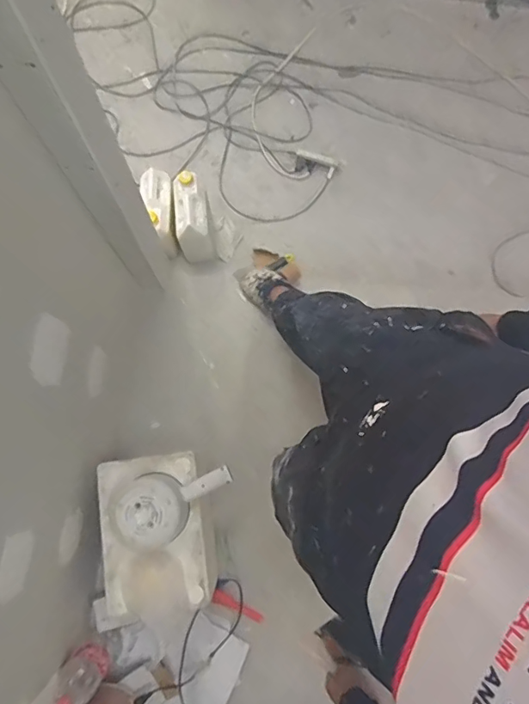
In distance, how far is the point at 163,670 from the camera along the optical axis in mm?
1304

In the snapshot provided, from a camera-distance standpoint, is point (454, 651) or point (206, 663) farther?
point (206, 663)

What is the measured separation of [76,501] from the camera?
1194 millimetres

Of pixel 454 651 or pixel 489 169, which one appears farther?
pixel 489 169

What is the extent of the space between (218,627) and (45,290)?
1.031 m

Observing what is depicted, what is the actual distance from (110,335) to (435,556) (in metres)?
1.159

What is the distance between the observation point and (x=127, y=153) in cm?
160.0

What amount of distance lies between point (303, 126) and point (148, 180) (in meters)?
0.618

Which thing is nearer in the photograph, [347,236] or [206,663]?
[206,663]

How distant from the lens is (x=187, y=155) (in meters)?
1.617

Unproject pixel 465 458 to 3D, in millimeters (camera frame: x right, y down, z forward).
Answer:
(132, 70, 325)

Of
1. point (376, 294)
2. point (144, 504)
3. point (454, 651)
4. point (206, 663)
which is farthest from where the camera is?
point (376, 294)

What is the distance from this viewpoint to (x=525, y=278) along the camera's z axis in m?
1.564

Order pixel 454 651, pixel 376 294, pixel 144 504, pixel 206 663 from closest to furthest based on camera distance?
pixel 454 651
pixel 144 504
pixel 206 663
pixel 376 294

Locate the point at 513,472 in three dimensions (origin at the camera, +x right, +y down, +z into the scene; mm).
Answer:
(141, 68, 281)

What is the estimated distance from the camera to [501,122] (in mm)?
1668

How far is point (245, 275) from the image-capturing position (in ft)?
5.099

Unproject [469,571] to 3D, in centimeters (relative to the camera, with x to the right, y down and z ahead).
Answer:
(11.3, 12.1, 27.5)

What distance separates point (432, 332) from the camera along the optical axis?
0.602 m

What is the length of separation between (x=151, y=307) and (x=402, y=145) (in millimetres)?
1015

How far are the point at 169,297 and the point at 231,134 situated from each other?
2.076 feet

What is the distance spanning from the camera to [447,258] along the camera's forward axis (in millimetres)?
1588

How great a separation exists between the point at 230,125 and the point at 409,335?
4.317ft
